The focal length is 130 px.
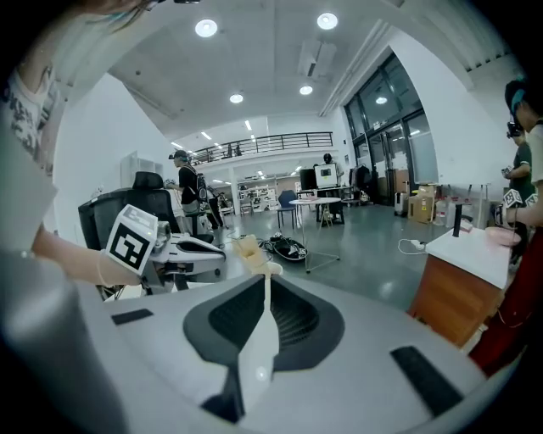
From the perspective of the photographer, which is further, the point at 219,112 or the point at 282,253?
the point at 219,112

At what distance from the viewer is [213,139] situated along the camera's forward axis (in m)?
6.367

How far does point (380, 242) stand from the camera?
140.3cm

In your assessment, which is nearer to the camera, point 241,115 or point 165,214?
point 165,214

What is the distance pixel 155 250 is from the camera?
14.9cm

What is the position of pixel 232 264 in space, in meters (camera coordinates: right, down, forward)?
(-0.480, 0.644, 1.493)

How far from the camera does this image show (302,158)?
19.134 feet

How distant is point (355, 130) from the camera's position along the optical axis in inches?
164.79

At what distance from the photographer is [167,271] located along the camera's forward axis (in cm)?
16.6

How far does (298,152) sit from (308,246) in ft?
17.088

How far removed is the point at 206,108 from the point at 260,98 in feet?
8.639

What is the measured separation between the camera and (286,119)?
5.672m

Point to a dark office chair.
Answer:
(99,222)

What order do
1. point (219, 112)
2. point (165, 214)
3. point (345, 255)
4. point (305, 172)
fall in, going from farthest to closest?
point (219, 112)
point (305, 172)
point (345, 255)
point (165, 214)

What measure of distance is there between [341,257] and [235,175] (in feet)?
19.629

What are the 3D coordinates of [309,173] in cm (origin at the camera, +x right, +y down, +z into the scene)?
(86.9, -90.0, 273.9)

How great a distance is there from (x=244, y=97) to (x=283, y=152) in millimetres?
3204

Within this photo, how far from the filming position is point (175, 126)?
508.7 centimetres
